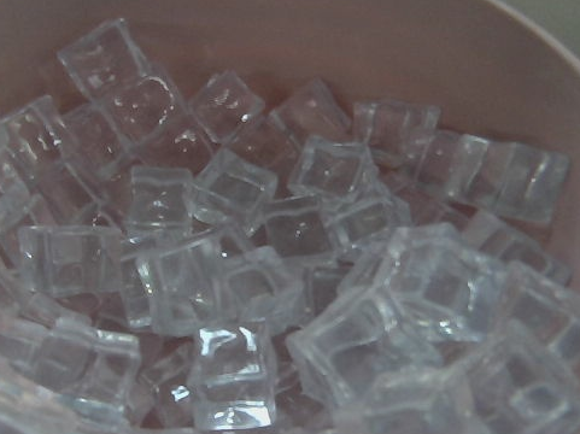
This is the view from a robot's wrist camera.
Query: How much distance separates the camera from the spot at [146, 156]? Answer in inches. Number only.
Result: 9.1
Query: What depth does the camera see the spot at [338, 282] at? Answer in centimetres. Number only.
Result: 20.4
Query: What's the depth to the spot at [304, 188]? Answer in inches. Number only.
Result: 8.7
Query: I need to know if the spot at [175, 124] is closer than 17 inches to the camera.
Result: Yes
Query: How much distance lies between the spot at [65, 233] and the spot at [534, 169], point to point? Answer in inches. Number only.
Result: 6.7
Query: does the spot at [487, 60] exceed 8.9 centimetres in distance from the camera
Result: Yes
